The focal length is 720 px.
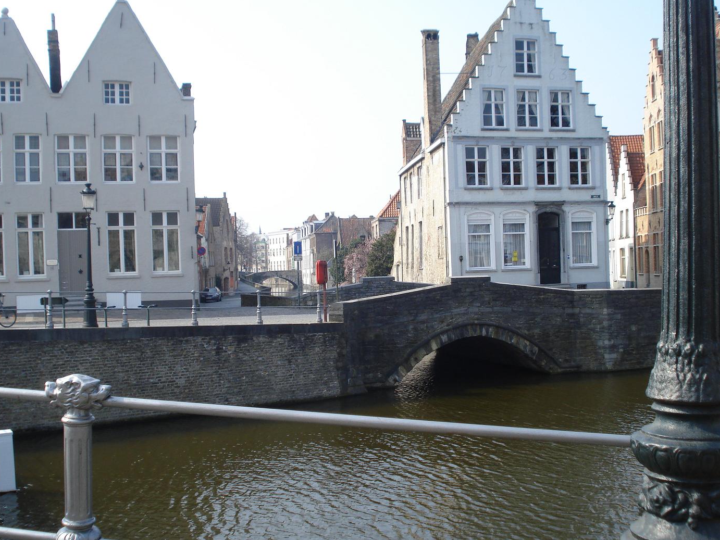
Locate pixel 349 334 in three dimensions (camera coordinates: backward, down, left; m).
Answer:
(-19.29, 1.74, 0.27)

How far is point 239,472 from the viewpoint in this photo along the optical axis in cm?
1274

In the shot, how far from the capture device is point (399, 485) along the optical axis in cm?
1185

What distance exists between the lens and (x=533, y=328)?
21921 mm

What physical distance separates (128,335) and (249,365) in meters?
3.02

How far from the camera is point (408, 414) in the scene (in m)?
16.9

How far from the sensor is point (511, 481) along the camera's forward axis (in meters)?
11.9

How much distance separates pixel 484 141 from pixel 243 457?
20234 mm

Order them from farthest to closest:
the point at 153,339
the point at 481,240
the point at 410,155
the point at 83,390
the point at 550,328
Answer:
the point at 410,155
the point at 481,240
the point at 550,328
the point at 153,339
the point at 83,390

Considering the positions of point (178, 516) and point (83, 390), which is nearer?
point (83, 390)

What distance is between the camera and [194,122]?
84.6ft

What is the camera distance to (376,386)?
65.2ft

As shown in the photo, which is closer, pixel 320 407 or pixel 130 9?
pixel 320 407

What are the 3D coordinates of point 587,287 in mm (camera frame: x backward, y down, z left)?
(-30764, 760, -9776)

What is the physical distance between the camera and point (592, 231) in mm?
30650

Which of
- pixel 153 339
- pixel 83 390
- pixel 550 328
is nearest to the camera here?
pixel 83 390

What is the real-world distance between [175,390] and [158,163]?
11.1m

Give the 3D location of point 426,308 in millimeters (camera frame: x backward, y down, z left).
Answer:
(-20664, 1096, -1929)

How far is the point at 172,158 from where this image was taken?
25.7 meters

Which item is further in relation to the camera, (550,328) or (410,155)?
(410,155)

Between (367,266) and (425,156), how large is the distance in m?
16.3

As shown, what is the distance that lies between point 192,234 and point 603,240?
56.2 ft

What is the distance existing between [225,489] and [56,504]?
2.60 meters
